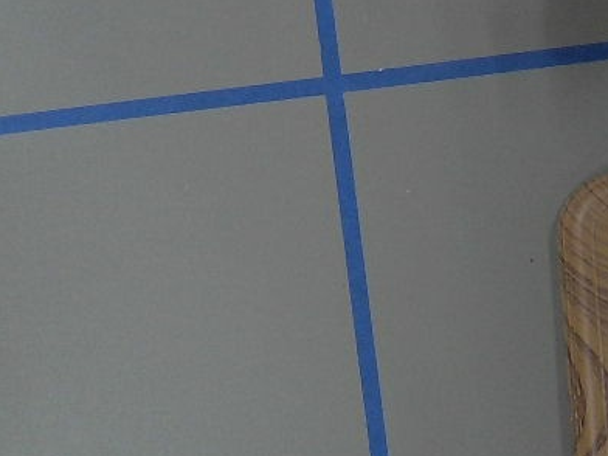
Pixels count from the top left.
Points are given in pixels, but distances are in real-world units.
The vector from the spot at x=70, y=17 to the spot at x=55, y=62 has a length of 2.7 cm.
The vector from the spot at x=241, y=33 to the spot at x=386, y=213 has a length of 13.1 cm.
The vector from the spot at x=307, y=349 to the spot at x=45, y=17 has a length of 24.2 cm.
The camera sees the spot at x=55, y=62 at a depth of 41.5 cm.
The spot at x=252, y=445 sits 41.5 cm from the camera.
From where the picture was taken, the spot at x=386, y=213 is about 40.4 cm away.
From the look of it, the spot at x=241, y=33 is 40.6 cm from the camera.
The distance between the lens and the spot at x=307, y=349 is 41.1 cm.
